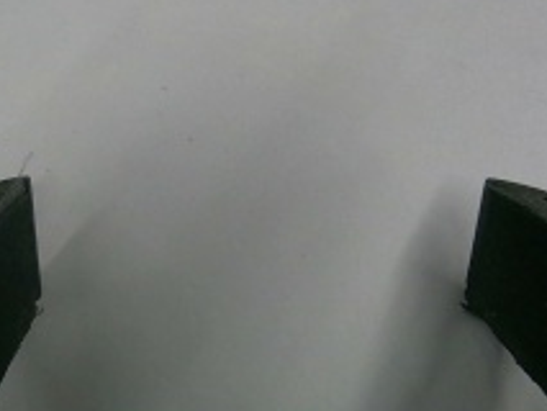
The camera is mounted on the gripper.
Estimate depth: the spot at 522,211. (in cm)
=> 7.9 cm.
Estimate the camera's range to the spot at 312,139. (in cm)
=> 12.6 cm.
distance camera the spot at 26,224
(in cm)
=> 8.5 cm.
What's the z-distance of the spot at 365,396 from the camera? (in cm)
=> 10.5 cm.
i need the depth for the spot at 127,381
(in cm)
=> 10.0 cm.
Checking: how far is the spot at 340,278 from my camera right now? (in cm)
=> 11.3 cm.
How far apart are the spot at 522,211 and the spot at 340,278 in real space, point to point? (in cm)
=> 4.2 cm.
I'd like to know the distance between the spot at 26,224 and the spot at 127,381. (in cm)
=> 3.5 cm.
